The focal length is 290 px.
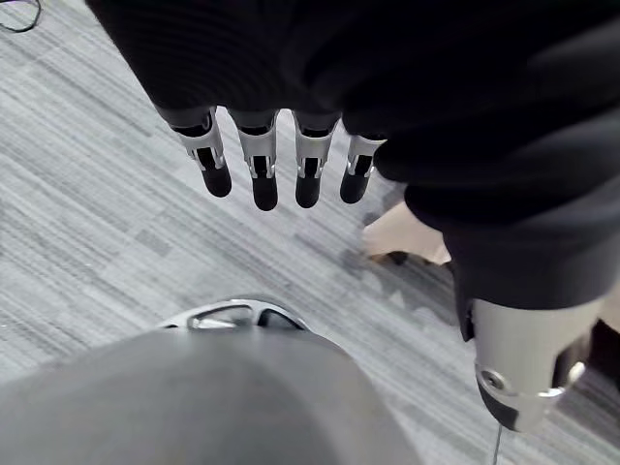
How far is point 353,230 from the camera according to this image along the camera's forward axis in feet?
2.294

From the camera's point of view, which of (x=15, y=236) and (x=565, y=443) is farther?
(x=565, y=443)

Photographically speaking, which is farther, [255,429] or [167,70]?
[255,429]

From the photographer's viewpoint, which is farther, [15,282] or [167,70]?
[15,282]

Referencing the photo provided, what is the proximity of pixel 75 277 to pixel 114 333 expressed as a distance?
0.122 m

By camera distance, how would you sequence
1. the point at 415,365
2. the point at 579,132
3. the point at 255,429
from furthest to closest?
the point at 415,365 > the point at 255,429 > the point at 579,132

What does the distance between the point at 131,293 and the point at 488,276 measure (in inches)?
23.37

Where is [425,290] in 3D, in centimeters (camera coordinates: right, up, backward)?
(25.7, -11.4, -70.1)

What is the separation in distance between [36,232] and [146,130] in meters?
0.288

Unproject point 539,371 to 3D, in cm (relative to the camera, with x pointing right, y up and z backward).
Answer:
(5.3, -3.1, -7.1)

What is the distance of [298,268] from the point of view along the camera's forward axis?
2.049 feet

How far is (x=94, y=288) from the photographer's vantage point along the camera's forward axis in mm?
510

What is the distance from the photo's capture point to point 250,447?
13.0 cm

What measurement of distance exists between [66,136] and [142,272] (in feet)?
1.098

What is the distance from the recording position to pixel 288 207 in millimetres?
669

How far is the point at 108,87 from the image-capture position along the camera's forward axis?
65.8 centimetres

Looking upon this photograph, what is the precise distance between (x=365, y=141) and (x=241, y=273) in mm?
498

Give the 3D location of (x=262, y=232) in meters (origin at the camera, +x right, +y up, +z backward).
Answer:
(-0.121, 0.020, -0.630)

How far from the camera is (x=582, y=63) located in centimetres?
4.0

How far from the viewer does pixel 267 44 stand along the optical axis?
2.39 inches

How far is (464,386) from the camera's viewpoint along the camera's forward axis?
2.116 ft

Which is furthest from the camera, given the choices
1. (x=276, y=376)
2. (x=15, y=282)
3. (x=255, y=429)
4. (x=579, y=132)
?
(x=15, y=282)

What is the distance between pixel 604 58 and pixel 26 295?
2.255ft
